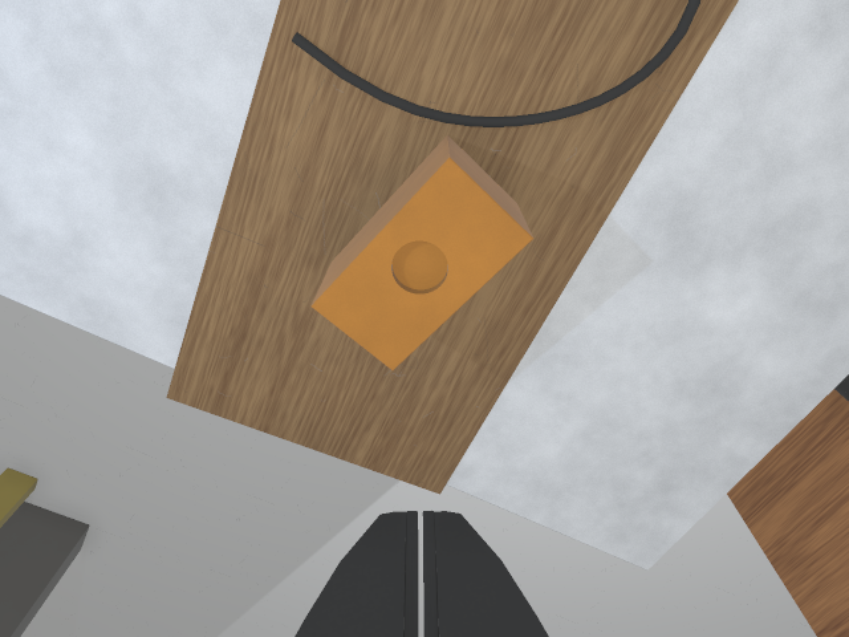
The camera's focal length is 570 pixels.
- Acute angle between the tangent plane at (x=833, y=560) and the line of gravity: 0 degrees
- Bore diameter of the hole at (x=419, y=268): 3cm
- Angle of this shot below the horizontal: 64 degrees
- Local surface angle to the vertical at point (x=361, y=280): 90 degrees
